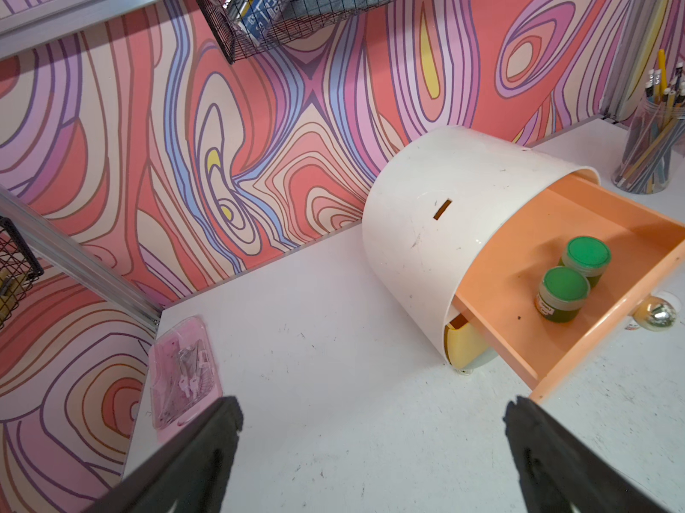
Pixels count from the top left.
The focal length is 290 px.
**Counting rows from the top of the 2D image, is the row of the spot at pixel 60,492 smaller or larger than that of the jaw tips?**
Larger

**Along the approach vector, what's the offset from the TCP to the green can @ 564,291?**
130 millimeters

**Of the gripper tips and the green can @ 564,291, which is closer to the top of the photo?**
The green can @ 564,291

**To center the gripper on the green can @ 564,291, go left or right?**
Right

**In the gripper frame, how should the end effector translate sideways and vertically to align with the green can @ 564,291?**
Right by 155 millimeters, down by 42 millimeters

